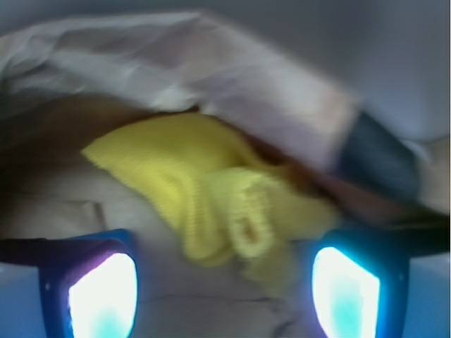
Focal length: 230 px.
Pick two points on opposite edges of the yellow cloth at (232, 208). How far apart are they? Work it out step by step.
Physical size ~ 11.0 cm
Edge pixels: (122, 127), (293, 254)
Size in pixels = sqrt((293 - 122)**2 + (254 - 127)**2) = 213 px
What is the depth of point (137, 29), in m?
0.058
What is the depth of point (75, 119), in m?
0.104
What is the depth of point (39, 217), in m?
0.129
